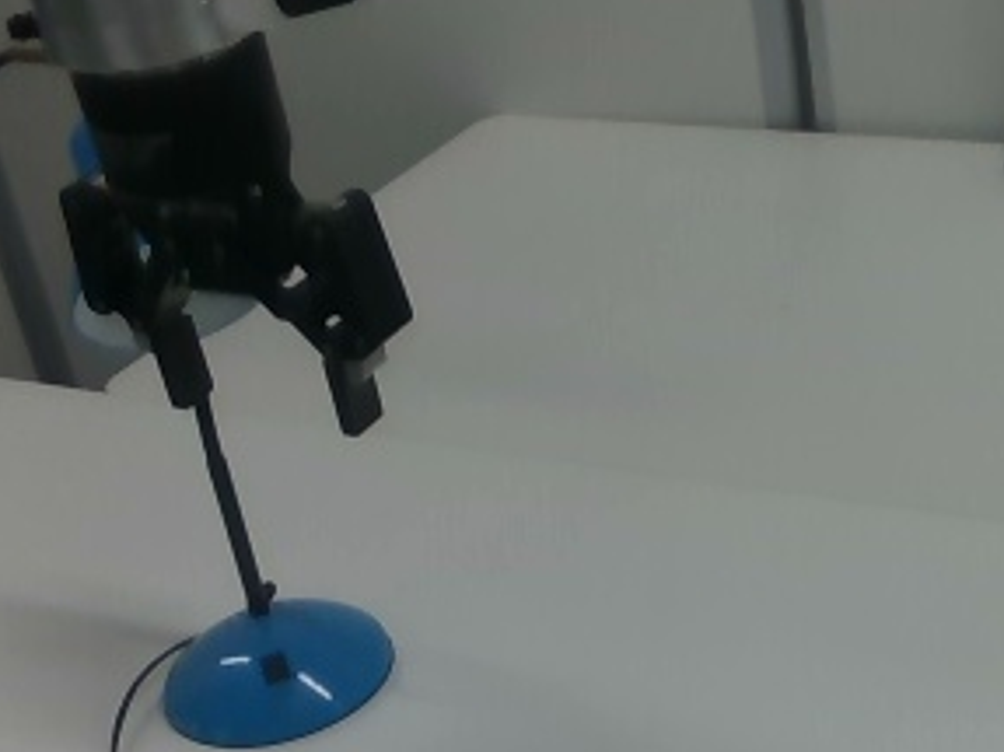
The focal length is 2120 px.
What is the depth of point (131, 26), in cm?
77.6
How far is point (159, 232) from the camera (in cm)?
86.9
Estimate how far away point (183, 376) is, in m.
0.924
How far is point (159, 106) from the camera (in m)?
0.799
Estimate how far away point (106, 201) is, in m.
0.883
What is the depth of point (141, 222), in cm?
87.1
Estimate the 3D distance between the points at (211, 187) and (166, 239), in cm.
4.9
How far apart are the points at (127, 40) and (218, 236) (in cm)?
9.3
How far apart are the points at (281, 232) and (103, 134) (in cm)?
7.6
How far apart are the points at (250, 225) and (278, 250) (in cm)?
1.4
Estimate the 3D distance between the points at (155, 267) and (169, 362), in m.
0.054
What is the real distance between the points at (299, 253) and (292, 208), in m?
0.025
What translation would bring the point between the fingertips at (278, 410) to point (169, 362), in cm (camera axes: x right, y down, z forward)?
-4.6, -2.1, -0.2
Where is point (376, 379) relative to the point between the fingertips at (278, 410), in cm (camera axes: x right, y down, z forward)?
4.8, -1.0, -3.3
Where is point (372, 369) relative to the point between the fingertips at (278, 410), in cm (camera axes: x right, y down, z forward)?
4.7, -1.4, -3.6
